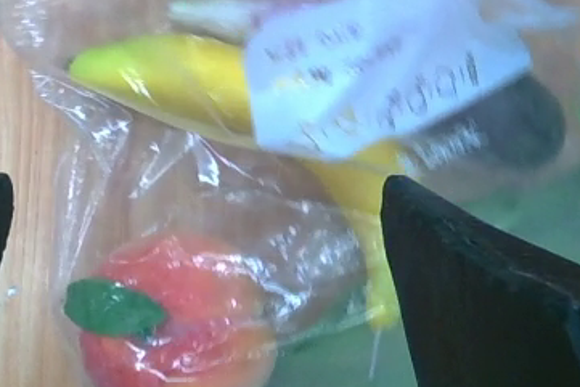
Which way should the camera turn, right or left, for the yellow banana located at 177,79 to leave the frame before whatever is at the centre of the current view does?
right
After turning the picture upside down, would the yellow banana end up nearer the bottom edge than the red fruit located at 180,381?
yes
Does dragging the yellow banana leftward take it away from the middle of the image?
yes
